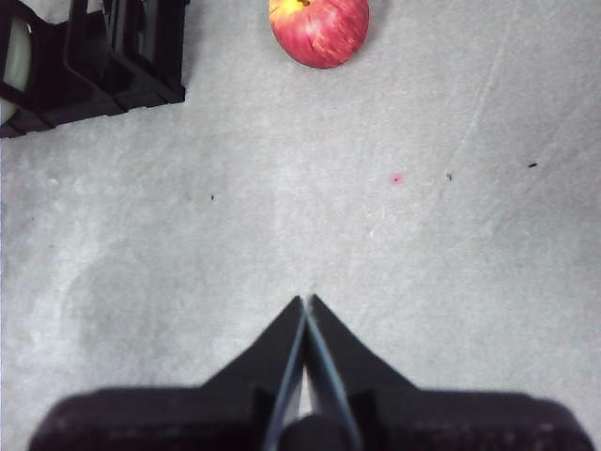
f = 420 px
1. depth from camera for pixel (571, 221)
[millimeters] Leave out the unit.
276
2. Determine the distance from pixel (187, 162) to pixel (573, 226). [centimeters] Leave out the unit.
31.3
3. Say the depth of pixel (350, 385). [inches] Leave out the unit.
3.1
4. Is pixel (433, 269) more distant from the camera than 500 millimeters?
no
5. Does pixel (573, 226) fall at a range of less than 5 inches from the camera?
no
